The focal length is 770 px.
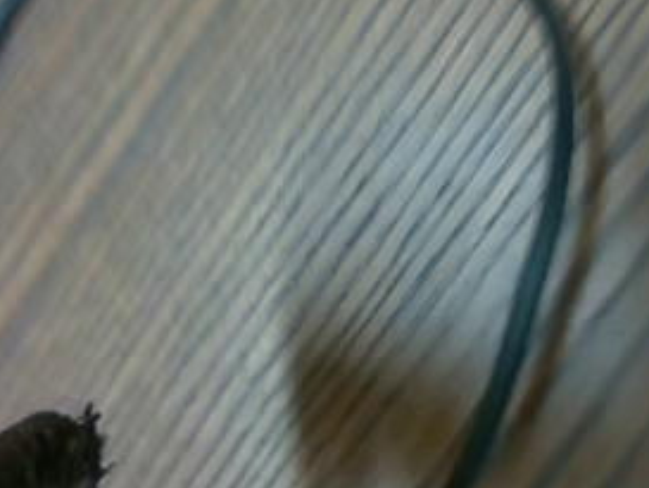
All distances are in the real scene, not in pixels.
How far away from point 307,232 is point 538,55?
0.185 ft

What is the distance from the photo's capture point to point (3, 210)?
0.18 m

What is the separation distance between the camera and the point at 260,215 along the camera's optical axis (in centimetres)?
15.9

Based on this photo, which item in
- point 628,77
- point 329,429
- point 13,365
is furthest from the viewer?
point 13,365

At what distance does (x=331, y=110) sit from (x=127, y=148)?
0.05 meters

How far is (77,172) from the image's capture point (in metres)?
0.18

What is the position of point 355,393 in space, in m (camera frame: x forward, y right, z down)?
(0.152, 0.007, 0.028)

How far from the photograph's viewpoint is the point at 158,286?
168 millimetres

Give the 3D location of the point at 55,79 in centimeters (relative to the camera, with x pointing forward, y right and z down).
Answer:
(17.8, -5.8, -3.6)

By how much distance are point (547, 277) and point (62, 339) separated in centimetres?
10.4

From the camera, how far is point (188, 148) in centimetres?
16.5

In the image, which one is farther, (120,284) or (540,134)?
(120,284)

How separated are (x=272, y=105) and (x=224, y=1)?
0.03 meters

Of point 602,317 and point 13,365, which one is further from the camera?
point 13,365

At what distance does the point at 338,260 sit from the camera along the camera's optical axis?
0.501ft

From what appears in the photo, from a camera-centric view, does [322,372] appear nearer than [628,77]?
No

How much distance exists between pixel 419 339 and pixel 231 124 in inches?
2.28

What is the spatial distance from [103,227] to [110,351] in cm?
2.6

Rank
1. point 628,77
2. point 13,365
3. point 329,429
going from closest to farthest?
point 628,77, point 329,429, point 13,365

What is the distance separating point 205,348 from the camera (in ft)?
0.54

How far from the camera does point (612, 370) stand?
133 mm

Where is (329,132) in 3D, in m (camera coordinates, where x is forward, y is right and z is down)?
(0.153, 0.001, -0.022)

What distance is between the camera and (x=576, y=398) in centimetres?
13.6
